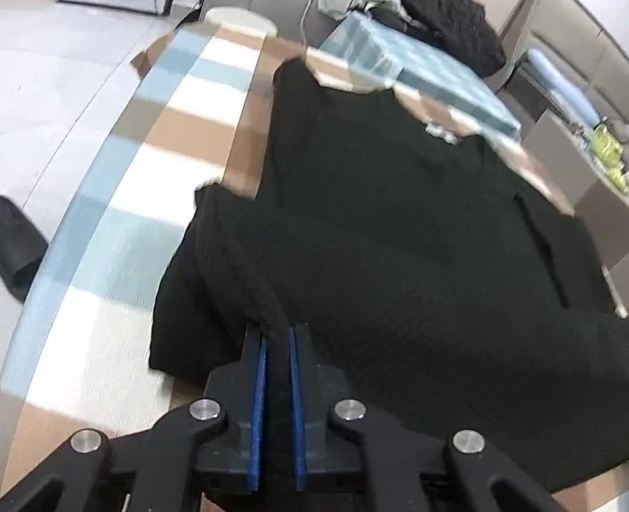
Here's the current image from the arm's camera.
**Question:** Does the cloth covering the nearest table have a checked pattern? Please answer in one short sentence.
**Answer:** Yes, the cloth covering the nearest table has a checked pattern.

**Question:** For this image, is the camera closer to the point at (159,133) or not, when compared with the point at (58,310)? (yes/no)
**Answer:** No.

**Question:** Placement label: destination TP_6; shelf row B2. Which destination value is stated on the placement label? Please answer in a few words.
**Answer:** TP_6

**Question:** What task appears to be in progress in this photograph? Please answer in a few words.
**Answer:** Folding a black garment

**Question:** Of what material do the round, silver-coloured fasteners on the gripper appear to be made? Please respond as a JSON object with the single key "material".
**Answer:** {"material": "metal"}

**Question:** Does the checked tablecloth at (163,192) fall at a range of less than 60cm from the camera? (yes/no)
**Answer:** Yes.

